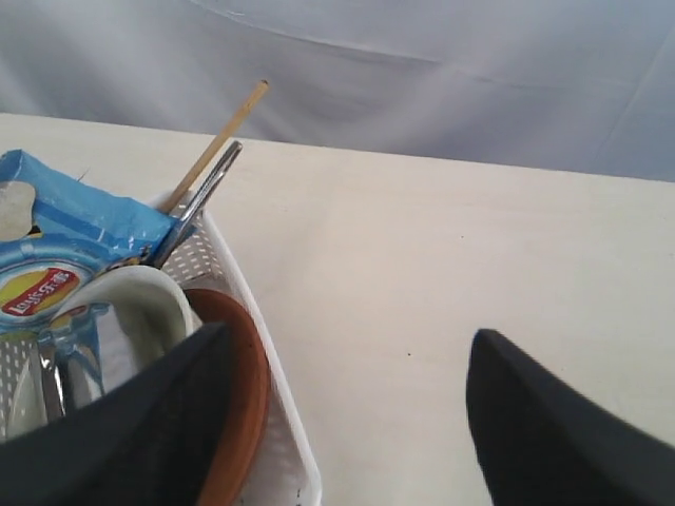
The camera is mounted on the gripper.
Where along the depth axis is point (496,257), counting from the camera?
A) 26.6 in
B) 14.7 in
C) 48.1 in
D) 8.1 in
B
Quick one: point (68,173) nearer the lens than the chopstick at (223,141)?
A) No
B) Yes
A
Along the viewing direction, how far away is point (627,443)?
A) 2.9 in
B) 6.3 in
A
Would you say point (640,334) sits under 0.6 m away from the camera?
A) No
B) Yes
B
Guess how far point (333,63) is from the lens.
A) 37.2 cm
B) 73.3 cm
B
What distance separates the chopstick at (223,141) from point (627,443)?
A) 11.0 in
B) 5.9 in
A
